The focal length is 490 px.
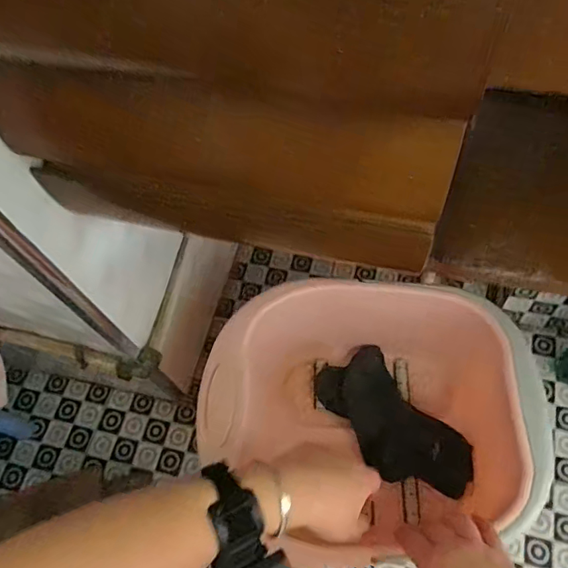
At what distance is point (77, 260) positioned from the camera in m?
0.46

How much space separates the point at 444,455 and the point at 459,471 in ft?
0.09

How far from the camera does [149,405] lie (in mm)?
782

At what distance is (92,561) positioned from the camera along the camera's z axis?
309 millimetres

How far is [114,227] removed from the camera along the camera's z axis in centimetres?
50.1

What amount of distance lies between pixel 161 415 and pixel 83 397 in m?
0.14

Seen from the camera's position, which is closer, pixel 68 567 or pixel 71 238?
pixel 68 567

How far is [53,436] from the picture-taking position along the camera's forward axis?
0.79 metres

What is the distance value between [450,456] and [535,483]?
180 millimetres

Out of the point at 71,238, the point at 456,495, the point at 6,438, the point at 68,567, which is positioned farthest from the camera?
the point at 6,438

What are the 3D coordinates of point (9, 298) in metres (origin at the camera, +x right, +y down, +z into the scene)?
(-0.296, 0.017, 0.544)

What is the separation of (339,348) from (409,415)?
6.13 inches

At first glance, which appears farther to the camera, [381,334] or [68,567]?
[381,334]

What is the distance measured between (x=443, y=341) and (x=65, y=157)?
1.724ft

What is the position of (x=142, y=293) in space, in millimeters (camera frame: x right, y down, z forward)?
(-173, 13, 608)

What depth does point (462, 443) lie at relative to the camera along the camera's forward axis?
25.58 inches

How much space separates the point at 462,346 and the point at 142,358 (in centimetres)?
42.6

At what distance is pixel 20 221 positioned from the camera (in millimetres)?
394

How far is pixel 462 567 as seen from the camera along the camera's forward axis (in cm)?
38.0

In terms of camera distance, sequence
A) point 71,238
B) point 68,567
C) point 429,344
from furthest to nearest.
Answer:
point 429,344 → point 71,238 → point 68,567

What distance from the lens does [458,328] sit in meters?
0.66

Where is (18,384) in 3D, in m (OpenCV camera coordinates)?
(-0.436, 0.166, 0.818)

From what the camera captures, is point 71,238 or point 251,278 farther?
point 251,278
